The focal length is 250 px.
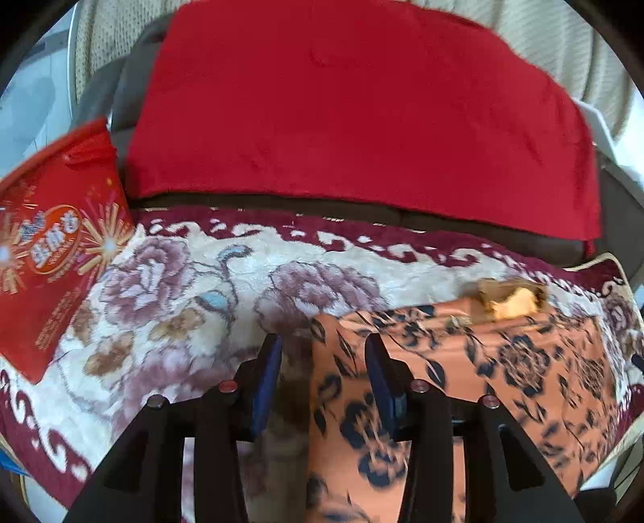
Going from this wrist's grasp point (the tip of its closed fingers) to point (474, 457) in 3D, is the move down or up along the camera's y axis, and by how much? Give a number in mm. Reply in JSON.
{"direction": "down", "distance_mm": 21}

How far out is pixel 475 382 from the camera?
18.4cm

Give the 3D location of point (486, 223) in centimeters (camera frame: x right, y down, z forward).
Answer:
(31.7, -10.0, 38.9)

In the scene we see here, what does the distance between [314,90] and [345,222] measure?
238 mm

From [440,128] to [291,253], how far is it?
1.148 feet

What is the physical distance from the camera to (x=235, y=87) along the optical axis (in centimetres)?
31.8

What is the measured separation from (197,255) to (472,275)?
359 millimetres

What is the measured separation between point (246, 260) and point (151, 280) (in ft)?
0.394

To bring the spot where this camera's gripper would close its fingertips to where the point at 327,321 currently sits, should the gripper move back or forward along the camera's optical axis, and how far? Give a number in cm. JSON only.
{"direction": "forward", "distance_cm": 6.2}

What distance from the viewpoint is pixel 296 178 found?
0.362m

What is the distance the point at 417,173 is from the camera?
0.367 m

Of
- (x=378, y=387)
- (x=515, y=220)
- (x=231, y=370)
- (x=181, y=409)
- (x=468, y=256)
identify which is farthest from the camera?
(x=515, y=220)

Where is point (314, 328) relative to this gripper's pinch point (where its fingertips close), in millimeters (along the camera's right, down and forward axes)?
(-4, 6, 59)

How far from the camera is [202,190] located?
14.00 inches

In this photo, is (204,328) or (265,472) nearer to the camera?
(265,472)

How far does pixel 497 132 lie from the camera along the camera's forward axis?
344 mm

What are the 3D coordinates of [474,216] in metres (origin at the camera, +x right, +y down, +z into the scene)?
(0.283, -0.110, 0.384)

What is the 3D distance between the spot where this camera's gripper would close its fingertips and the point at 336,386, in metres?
0.058

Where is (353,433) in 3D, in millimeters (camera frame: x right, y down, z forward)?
(22, 108, 145)

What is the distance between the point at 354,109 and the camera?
0.339 meters

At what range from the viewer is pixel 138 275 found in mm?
243

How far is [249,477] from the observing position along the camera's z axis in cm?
12.9

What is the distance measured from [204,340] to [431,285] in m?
0.263

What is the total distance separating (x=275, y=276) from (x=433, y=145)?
0.349 meters

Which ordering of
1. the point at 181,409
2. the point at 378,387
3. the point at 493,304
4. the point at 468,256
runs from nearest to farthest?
1. the point at 181,409
2. the point at 378,387
3. the point at 493,304
4. the point at 468,256

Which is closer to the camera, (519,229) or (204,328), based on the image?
(204,328)
